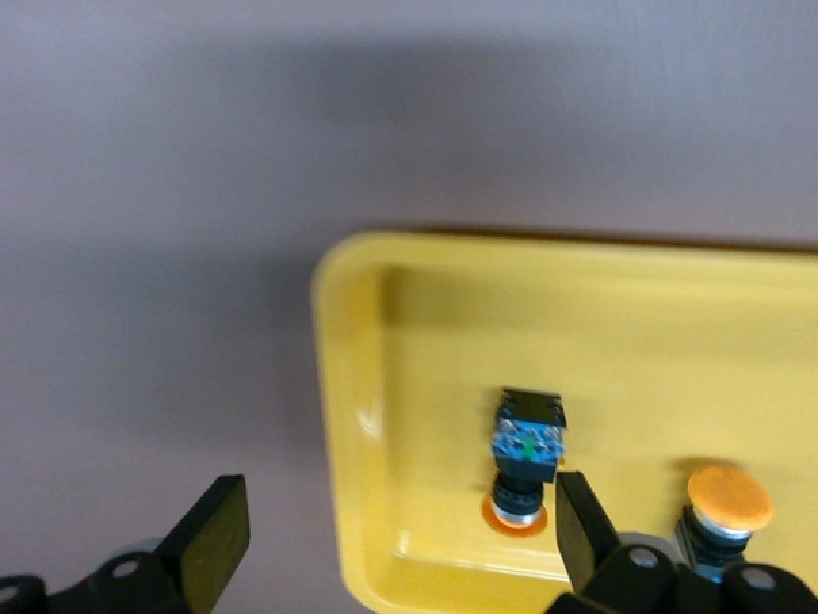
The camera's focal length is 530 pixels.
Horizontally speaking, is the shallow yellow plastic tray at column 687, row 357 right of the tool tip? Yes.
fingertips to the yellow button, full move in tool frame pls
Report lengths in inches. 6.5 inches to the right; 2.4 inches down; 4.0 inches forward.
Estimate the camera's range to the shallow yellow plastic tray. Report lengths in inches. About 10.7 inches.
